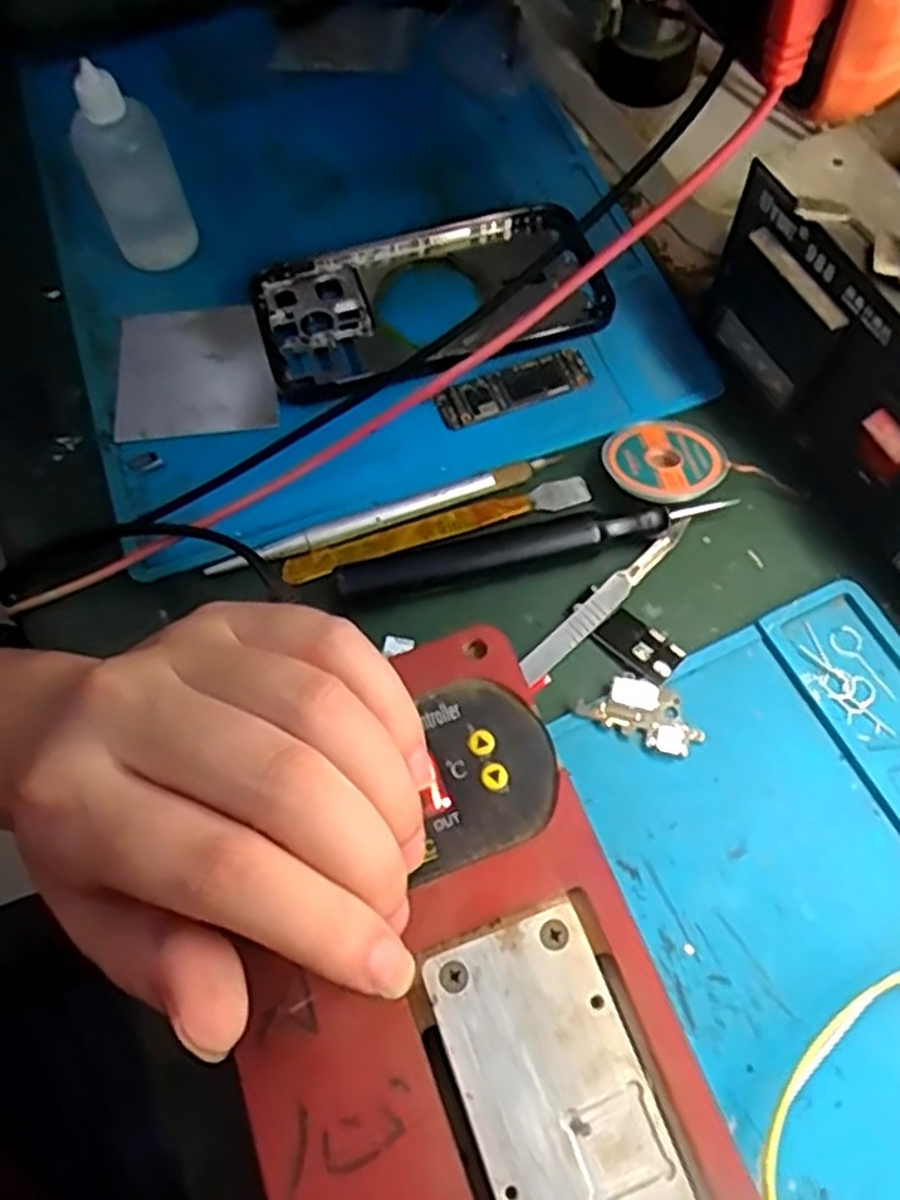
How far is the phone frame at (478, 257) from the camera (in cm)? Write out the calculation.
Edge pixels: (260, 337), (590, 252)
Real size across the view ≈ 14.4 cm
Apparent size = √((590 − 260)² + (337 − 252)²) = 341 px
Focal length ≈ 830 px
Depth = focal length × real size ÷ apparent size = 830 × 14.4 ÷ 341 = 35.0 cm
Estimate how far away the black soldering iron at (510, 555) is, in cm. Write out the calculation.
Edge pixels: (336, 590), (737, 498)
Real size across the view ≈ 15.0 cm
Apparent size = √((737 − 336)² + (590 − 498)²) = 411 px
Depth = focal length × real size ÷ apparent size = 830 × 15.0 ÷ 411 = 30.3 cm
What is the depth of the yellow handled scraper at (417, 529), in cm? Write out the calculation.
Edge pixels: (281, 572), (587, 488)
Real size across the view ≈ 12.1 cm
Apparent size = √((587 − 281)² + (572 − 488)²) = 317 px
Depth = focal length × real size ÷ apparent size = 830 × 12.1 ÷ 317 = 31.7 cm
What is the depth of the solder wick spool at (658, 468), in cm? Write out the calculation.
Edge pixels: (601, 462), (730, 462)
Real size across the view ≈ 4.9 cm
Apparent size = 730 − 601 = 129 px
Depth = focal length × real size ÷ apparent size = 830 × 4.9 ÷ 129 = 31.5 cm
